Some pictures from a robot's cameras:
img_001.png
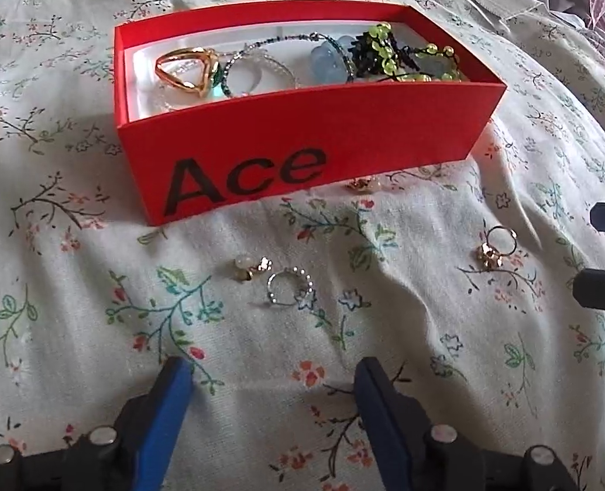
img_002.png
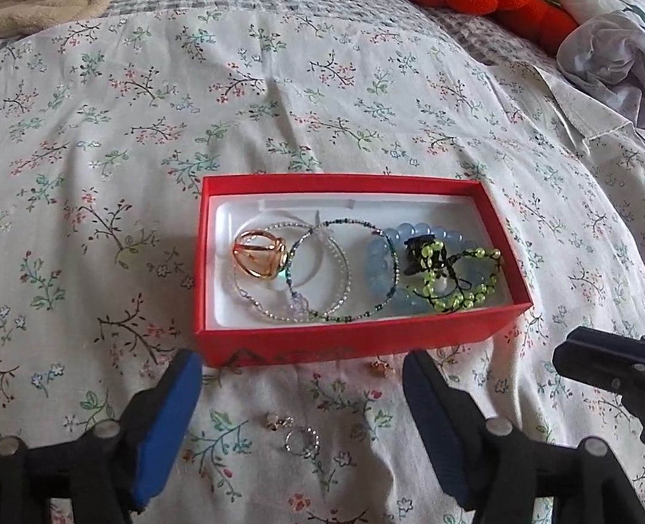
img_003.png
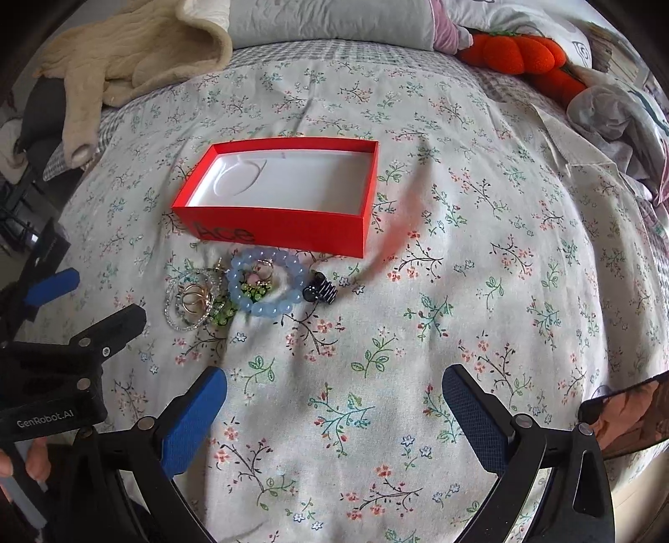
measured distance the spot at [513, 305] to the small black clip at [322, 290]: 0.177 m
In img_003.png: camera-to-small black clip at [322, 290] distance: 0.198 m
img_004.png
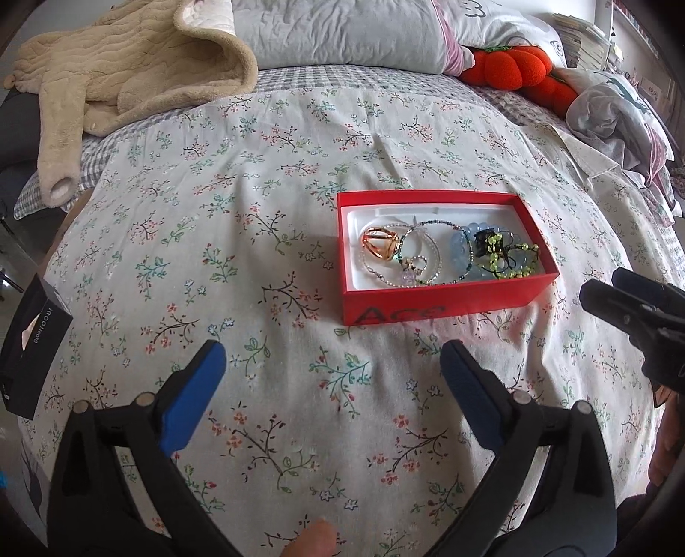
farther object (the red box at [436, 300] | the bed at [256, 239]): the bed
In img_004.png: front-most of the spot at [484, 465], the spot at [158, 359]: the spot at [484, 465]
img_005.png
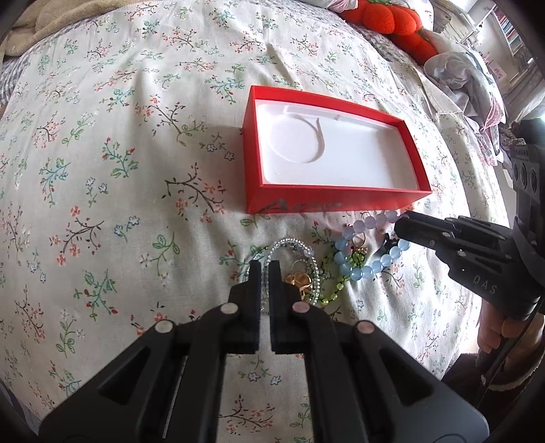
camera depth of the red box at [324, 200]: 0.154 m
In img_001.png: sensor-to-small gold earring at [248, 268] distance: 0.139 m
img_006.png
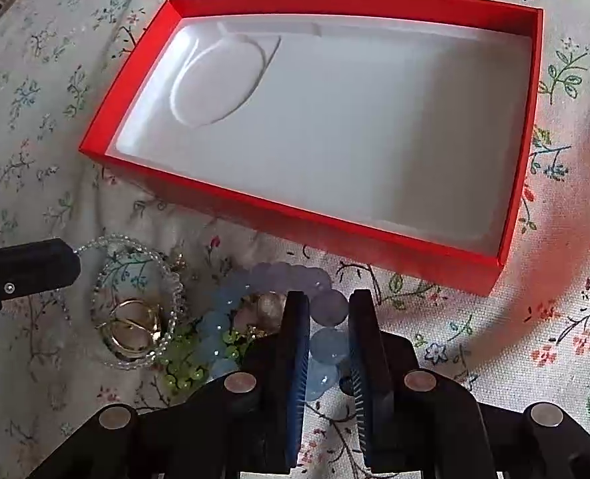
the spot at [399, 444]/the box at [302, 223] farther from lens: the box at [302, 223]
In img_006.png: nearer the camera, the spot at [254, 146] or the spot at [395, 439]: the spot at [395, 439]
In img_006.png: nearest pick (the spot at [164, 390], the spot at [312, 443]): the spot at [312, 443]
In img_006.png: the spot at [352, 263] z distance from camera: 0.165 m
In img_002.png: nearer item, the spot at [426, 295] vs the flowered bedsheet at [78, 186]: the spot at [426, 295]
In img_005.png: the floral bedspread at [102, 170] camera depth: 0.143 m
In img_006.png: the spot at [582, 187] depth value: 0.140 m
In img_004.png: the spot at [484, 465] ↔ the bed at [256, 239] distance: 0.263 m
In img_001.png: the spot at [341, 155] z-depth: 0.154 m
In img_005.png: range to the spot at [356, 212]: 0.196 m
